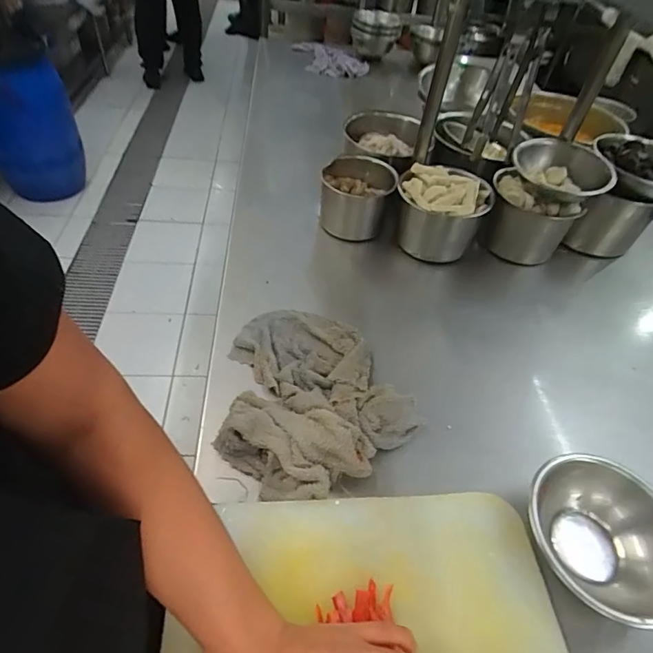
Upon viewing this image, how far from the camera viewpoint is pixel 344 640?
0.33m

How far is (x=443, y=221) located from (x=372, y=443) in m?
0.39

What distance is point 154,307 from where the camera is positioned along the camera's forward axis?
1.72 meters

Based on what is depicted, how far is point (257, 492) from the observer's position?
1.577 feet

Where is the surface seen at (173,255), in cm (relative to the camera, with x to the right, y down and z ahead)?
(-64.2, -29.7, 187.8)

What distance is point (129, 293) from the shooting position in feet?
5.73

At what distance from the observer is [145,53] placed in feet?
7.91

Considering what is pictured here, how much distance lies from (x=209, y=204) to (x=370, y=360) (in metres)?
1.68

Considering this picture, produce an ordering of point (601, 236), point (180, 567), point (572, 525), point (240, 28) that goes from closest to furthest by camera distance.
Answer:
point (180, 567)
point (572, 525)
point (601, 236)
point (240, 28)

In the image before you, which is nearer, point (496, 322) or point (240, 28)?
point (496, 322)

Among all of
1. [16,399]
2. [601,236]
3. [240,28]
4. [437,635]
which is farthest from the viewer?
[240,28]

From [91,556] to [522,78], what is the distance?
38.45 inches

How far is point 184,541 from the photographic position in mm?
324

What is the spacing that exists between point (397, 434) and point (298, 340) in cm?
19.1

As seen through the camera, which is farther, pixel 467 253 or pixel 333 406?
pixel 467 253

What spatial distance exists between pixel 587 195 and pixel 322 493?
1.998 ft

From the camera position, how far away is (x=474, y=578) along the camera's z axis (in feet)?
1.40

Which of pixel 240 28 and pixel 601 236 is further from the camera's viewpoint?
pixel 240 28

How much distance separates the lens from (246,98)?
2.08 m

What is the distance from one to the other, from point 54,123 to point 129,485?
1952 millimetres

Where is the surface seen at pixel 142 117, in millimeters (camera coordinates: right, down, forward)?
(-999, -1137, 2428)

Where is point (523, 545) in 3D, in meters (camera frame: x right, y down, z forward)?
(0.197, 0.219, 0.447)

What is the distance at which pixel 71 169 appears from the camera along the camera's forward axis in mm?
1863
